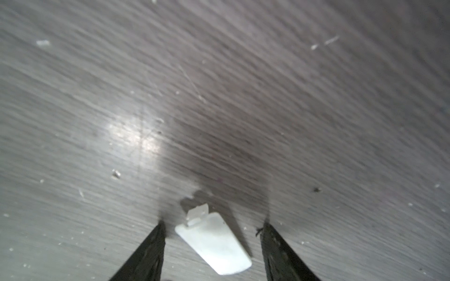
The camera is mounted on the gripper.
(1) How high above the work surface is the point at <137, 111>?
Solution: 0.0 inches
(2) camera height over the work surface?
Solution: 2.5 inches
